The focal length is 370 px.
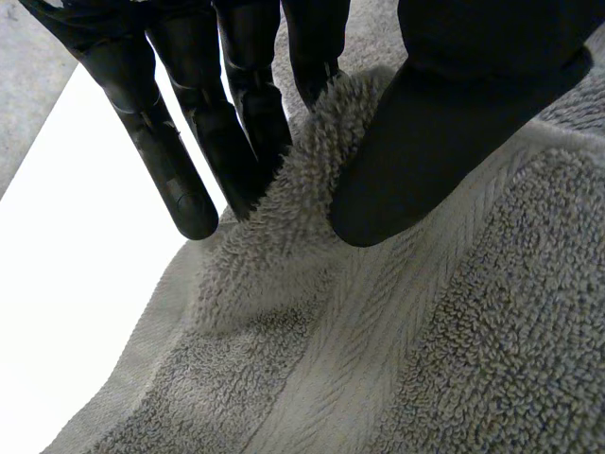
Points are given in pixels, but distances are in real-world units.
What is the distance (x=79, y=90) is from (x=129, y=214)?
335 mm

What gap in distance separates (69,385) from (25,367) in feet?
0.222

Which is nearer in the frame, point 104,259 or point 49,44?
point 104,259

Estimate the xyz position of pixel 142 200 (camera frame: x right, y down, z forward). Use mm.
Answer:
(-171, -32, 393)

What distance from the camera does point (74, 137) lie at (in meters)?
0.511

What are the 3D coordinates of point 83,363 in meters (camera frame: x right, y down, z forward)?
(-0.193, 0.118, 0.324)

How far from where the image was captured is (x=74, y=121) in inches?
21.09

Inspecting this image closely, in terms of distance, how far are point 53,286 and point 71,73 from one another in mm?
456

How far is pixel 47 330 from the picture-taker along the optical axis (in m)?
0.361

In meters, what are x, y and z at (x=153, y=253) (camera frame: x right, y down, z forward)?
(-0.143, 0.023, 0.353)

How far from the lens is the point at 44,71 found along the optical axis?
0.617 m

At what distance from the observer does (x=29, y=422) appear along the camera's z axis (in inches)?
12.35

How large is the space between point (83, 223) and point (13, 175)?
253mm

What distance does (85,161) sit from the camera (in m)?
0.468

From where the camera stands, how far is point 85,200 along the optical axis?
427 millimetres

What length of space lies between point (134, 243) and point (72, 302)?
0.085 meters

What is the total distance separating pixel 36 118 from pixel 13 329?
37.8cm

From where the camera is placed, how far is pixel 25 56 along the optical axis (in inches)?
23.38

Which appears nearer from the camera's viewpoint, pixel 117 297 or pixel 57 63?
pixel 117 297

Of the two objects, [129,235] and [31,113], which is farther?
[31,113]

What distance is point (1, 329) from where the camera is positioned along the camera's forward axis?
15.28 inches
